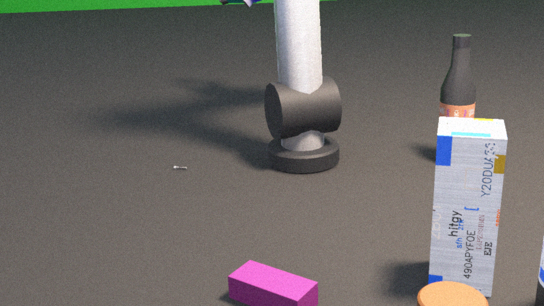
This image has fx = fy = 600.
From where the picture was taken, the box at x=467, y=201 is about sixty-six centimetres away.
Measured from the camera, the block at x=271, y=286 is sixty-eight centimetres away.
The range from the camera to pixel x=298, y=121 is one hundred four centimetres.
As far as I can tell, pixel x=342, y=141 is one hundred twenty-two centimetres from the camera.
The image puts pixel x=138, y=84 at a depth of one hundred seventy-seven centimetres.
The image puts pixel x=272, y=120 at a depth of one hundred nine centimetres.
